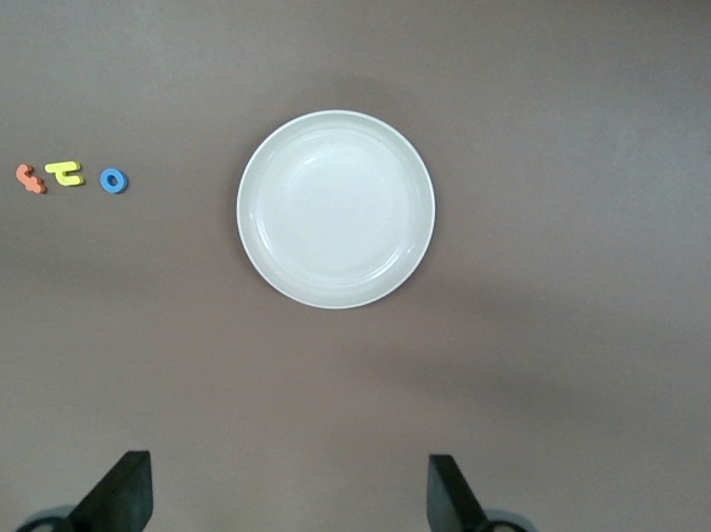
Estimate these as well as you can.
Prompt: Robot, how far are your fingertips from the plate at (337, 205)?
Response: 35.8 centimetres

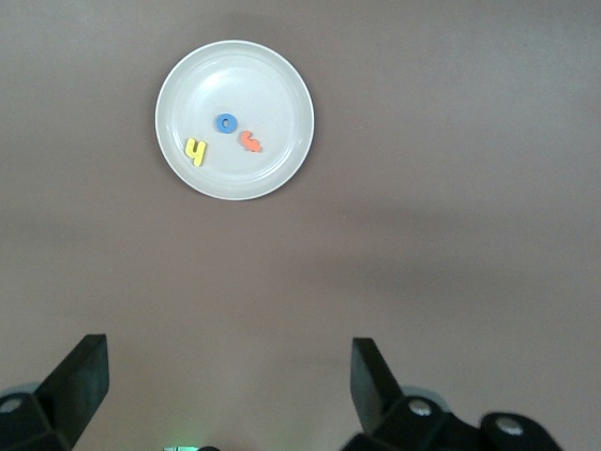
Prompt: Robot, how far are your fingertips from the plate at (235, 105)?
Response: 40.9 centimetres

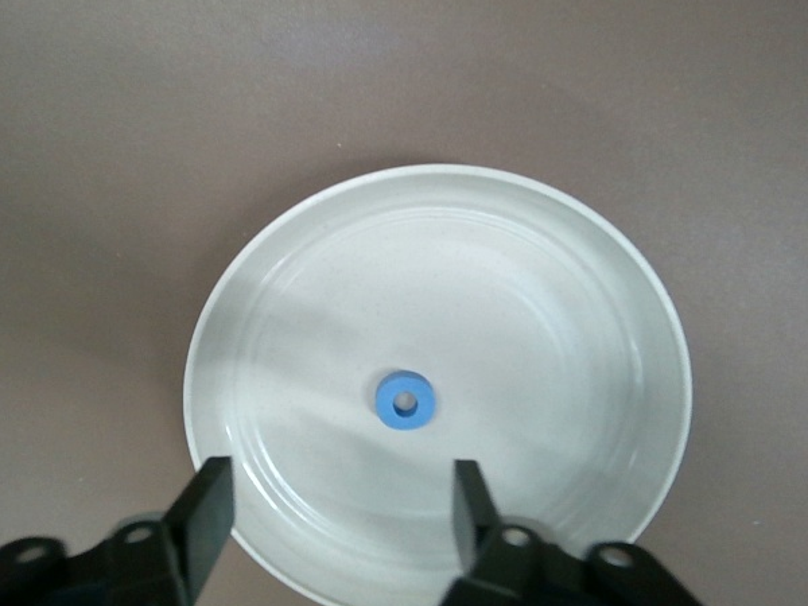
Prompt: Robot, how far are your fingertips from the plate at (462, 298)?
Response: 8.7 centimetres

